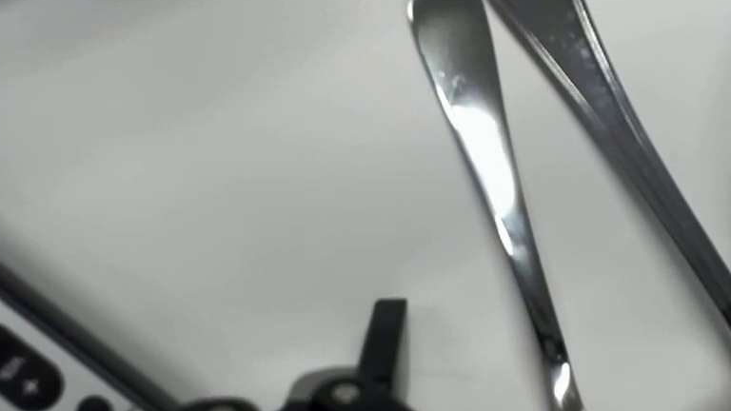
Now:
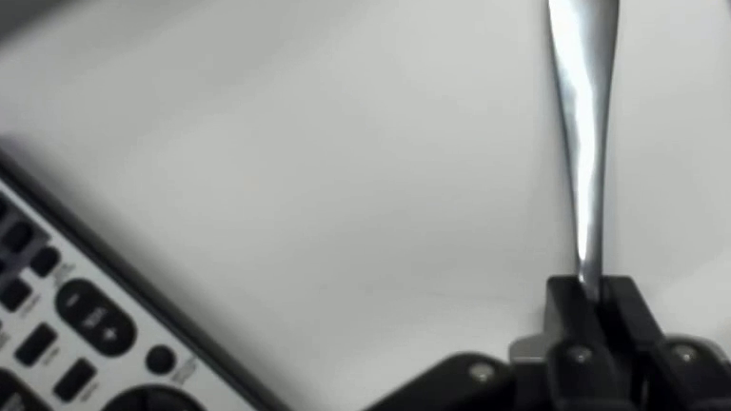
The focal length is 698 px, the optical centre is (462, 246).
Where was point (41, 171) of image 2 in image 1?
out of view
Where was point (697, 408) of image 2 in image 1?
on the gripper
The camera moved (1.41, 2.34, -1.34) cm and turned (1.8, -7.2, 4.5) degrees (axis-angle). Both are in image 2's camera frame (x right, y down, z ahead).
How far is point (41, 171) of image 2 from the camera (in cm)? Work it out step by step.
In image 1: out of view, so can't triangulate
Estimated depth ≈ 18.8 cm
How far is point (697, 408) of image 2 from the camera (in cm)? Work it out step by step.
In image 1: it moves with the camera, so can't triangulate
Estimated depth ≈ 10.6 cm
